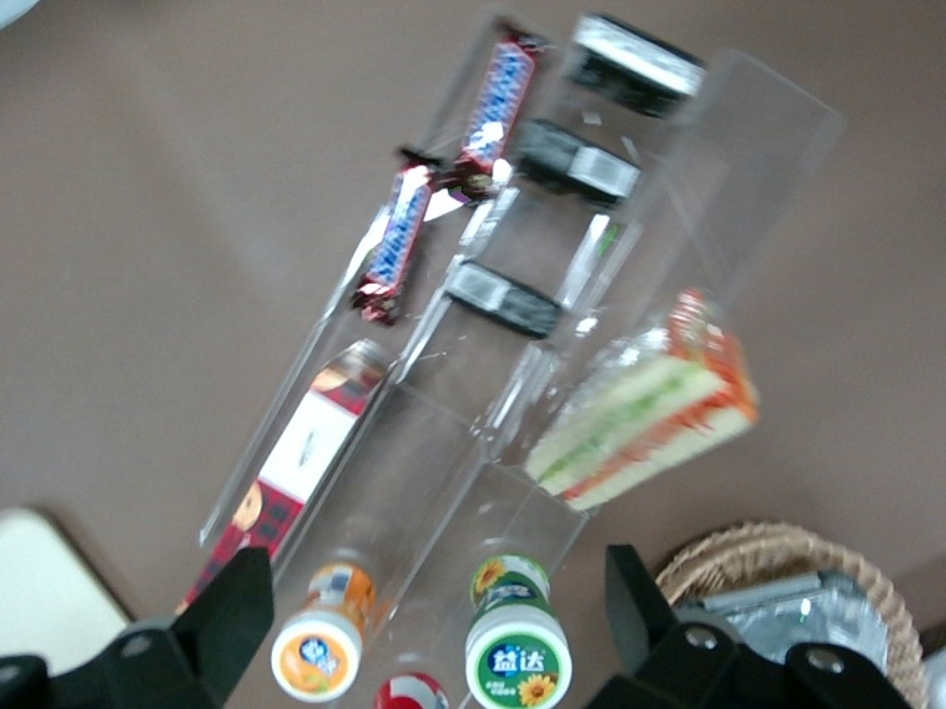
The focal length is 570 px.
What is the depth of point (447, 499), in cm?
51.7
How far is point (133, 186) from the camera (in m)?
0.488
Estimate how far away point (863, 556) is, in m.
0.521
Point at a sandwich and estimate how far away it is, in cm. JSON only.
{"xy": [645, 415], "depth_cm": 27.5}
